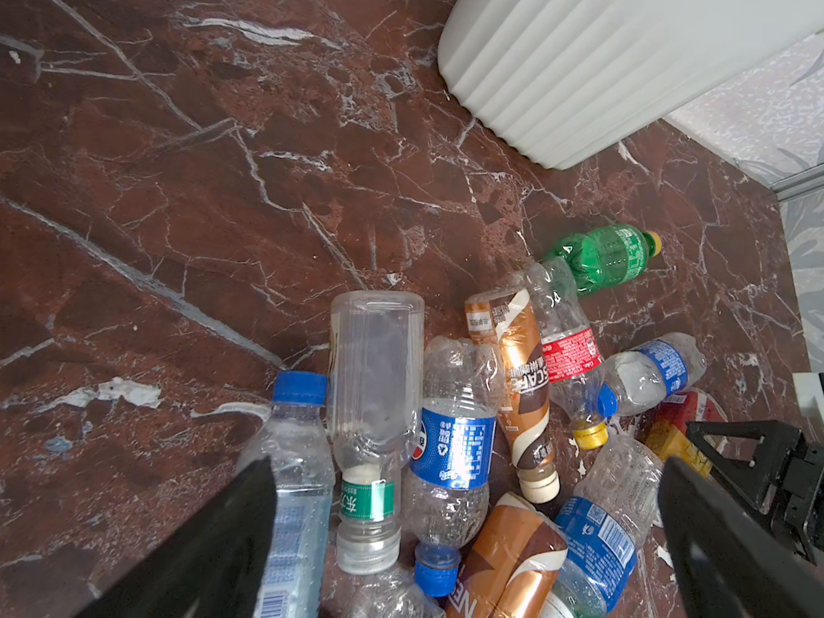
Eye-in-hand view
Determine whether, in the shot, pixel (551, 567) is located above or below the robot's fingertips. Pixel (551, 567) appears below the robot's fingertips in the shot.
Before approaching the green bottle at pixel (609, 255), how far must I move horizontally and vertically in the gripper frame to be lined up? The gripper should go 14.8 cm to the right and 10.2 cm down.
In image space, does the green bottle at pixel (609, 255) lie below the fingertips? No.
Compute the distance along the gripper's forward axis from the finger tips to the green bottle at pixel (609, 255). I'd say 30.4 cm.
